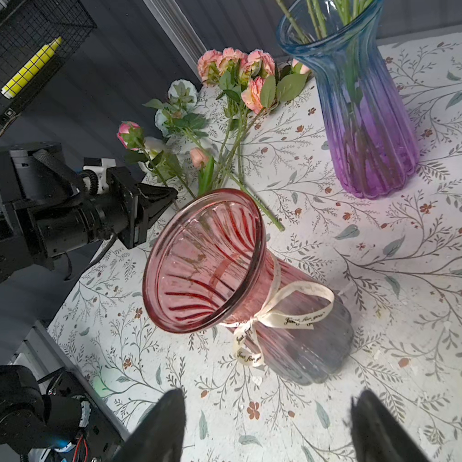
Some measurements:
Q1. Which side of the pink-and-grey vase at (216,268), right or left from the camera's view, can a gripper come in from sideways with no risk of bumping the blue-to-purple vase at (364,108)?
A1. left

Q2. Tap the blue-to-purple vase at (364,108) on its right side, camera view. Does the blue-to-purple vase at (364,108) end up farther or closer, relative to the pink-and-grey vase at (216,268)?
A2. closer

